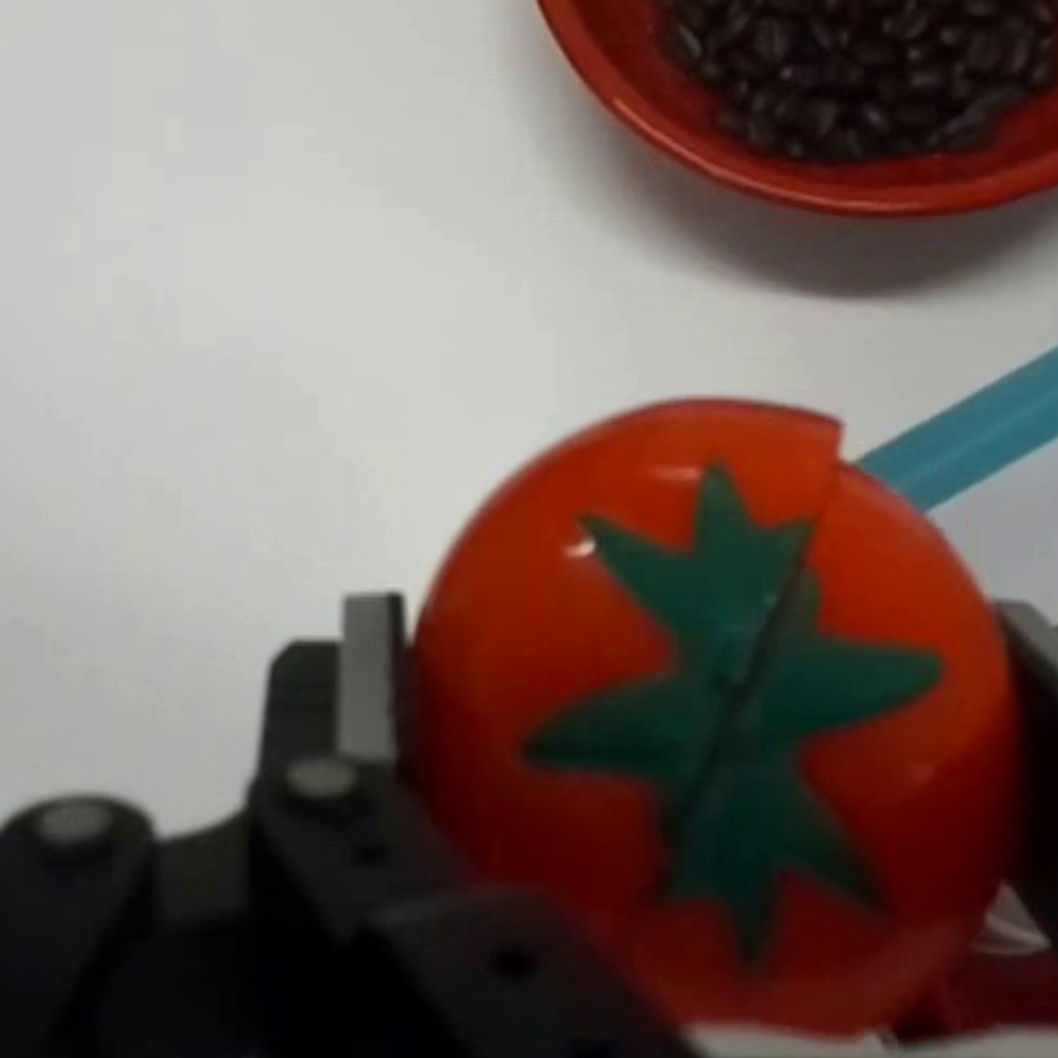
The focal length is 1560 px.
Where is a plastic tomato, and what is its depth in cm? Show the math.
Pixel: (713, 672)
Edges: (503, 485), (956, 961)
Size in the image = √((956 - 503)² + (961 - 485)²) = 657 px
Real size ≈ 6.2 cm
Distance = focal length · real size / size in the image = 1560 · 6.2 / 657 = 14.7 cm
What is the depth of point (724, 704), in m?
0.142
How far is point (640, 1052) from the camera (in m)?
0.089
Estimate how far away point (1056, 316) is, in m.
0.377
